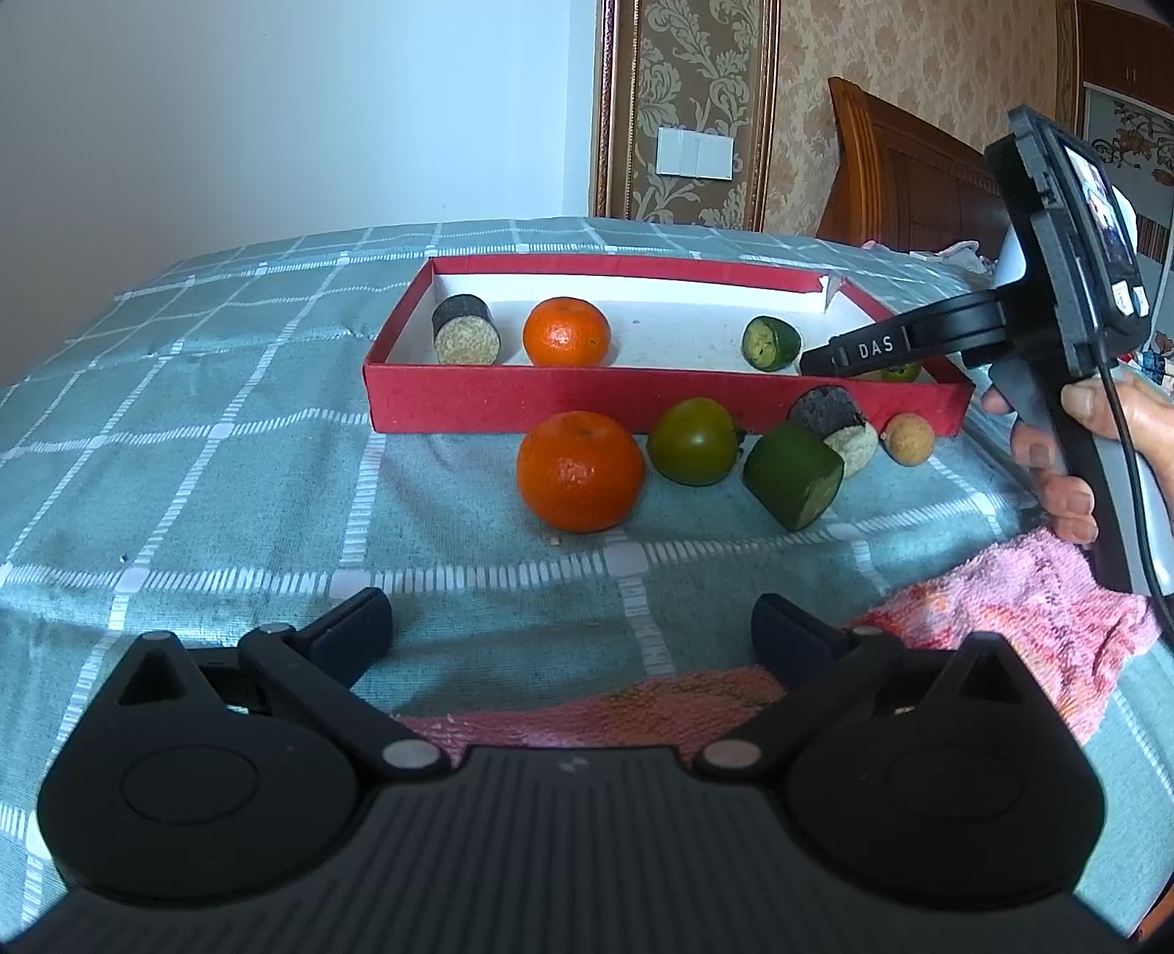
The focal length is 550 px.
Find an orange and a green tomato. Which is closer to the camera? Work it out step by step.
Orange: at (580, 468), depth ≈ 17.2 cm
Green tomato: at (695, 442), depth ≈ 19.7 cm
Depths: 17.2 < 19.7
Answer: orange
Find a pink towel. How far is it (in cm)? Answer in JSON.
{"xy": [1033, 591], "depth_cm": 14.1}
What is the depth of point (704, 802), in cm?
5.2
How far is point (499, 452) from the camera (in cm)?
22.4
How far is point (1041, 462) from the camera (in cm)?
17.1
